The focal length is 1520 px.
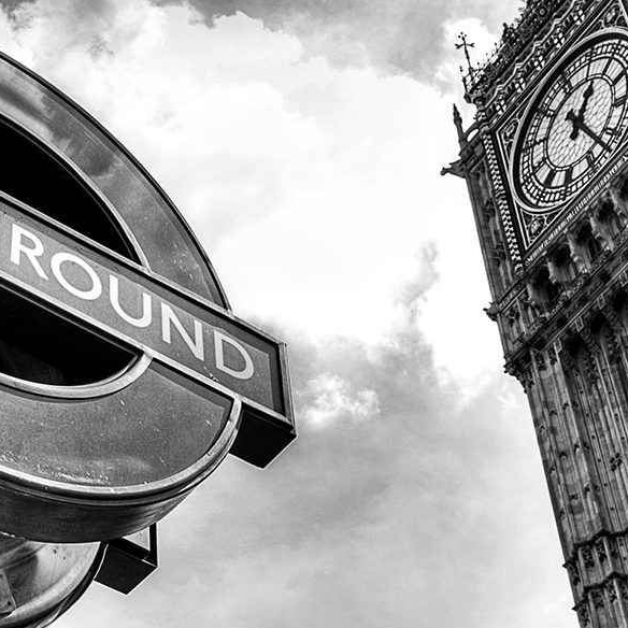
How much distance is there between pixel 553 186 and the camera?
150 ft

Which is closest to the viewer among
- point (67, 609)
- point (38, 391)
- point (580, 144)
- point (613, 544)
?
point (38, 391)

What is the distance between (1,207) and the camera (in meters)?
4.59

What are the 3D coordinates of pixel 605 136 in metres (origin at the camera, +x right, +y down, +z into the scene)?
(8.58, -5.23, 44.47)

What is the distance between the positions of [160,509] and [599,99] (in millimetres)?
42883

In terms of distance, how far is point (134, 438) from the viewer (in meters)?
4.35

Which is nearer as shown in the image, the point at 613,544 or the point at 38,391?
the point at 38,391

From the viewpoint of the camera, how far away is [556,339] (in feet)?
140

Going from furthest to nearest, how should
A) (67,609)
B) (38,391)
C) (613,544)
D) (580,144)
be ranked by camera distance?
(580,144), (613,544), (67,609), (38,391)

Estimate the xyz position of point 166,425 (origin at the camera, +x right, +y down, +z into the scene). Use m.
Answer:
(-0.43, 0.33, 4.48)

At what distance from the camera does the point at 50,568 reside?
4.95 m

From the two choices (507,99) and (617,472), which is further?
(507,99)

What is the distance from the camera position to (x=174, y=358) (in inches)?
186

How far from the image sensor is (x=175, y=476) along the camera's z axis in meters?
4.29

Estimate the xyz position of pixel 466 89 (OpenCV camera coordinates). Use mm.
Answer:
(5299, -7805, 52643)

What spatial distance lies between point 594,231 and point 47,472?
132ft

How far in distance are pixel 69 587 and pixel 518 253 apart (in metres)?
41.3

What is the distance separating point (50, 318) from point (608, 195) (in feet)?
130

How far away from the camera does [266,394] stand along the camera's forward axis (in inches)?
195

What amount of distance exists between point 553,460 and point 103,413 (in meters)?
37.8

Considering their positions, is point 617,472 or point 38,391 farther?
point 617,472

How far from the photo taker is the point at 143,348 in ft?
15.2

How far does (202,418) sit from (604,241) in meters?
39.0
